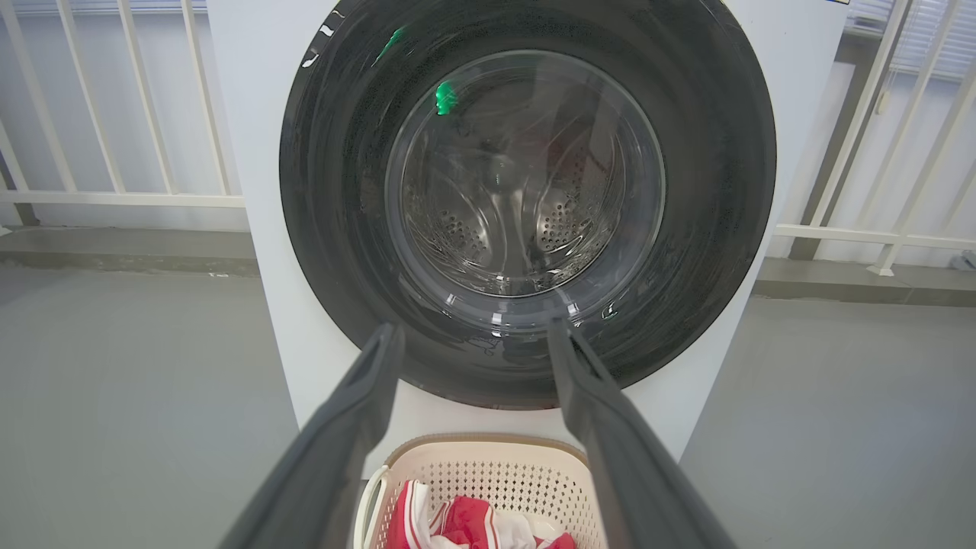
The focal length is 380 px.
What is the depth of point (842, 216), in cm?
123.1
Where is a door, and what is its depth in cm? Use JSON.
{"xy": [709, 191], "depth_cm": 35.0}
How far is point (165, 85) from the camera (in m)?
1.033
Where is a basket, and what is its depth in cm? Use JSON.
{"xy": [488, 457], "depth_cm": 53.0}
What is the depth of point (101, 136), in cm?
105.2
